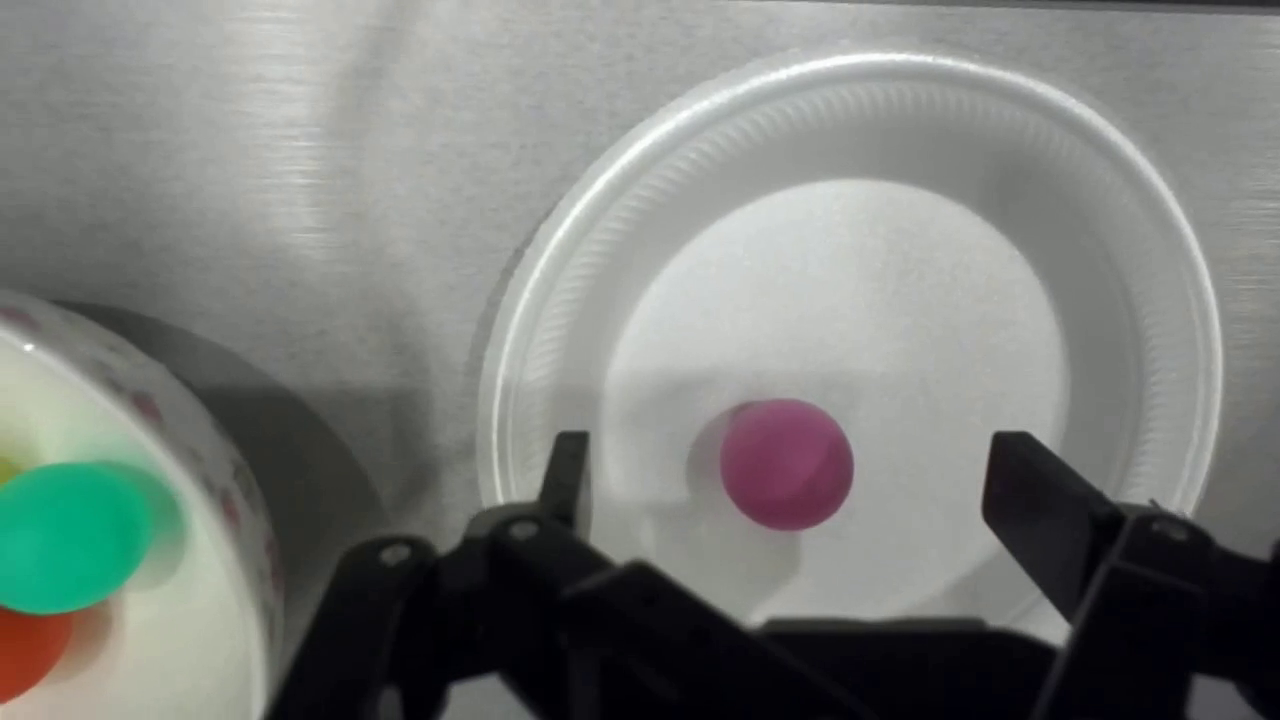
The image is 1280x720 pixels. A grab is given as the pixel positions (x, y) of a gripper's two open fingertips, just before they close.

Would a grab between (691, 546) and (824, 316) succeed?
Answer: Yes

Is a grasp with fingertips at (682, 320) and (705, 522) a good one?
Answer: No

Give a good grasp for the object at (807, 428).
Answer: [[692, 497], [849, 389]]

